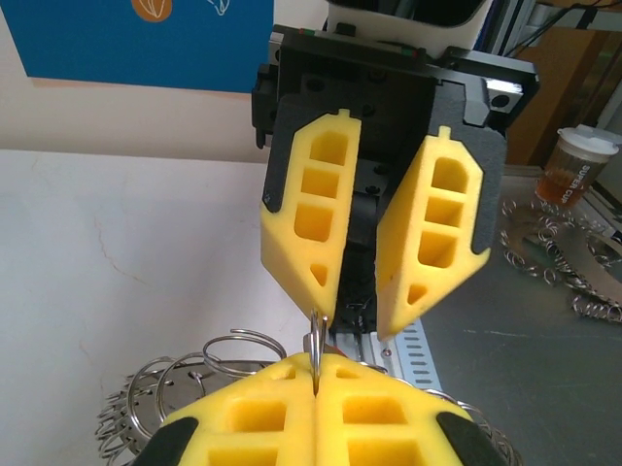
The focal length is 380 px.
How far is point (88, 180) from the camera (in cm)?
65.0
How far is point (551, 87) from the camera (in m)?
0.902
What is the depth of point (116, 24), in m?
0.602
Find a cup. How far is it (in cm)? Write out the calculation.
Location: (584, 149)
Edge pixels: (563, 205), (593, 128)
Size in the image = sqrt((593 - 563)^2 + (205 - 128)^2) = 83 px
True size: about 14.0 cm
Depth = focal length * true size / size in the image = 380 * 14.0 / 83 = 64.1 cm
